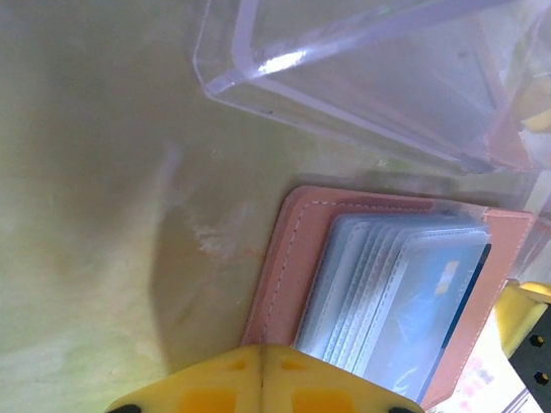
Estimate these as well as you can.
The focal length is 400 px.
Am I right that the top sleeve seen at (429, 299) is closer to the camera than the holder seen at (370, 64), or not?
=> no
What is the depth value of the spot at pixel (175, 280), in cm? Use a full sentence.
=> Relative to the camera, the spot at pixel (175, 280) sits at a depth of 7.1 cm.
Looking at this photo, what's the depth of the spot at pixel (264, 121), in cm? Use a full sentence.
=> From the viewpoint of this photo, the spot at pixel (264, 121) is 7.2 cm away.
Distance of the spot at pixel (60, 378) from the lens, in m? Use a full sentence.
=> The depth of the spot at pixel (60, 378) is 0.062 m.
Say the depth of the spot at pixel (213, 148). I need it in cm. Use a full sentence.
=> The camera is separated from the spot at pixel (213, 148) by 6.6 cm.
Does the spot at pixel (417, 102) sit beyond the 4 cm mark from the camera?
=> yes
